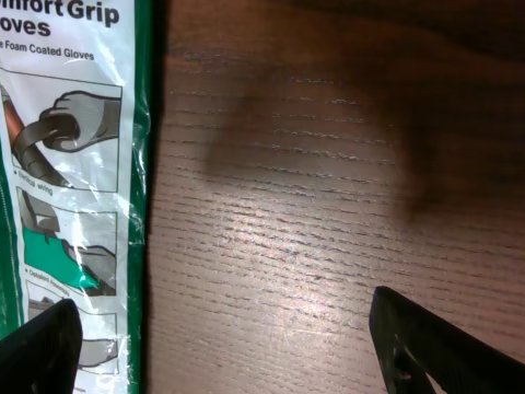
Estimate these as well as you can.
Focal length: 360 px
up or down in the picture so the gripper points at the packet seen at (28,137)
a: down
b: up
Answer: b
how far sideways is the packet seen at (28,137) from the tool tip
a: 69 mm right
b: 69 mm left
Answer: b
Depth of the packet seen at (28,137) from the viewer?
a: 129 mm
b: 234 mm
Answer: a
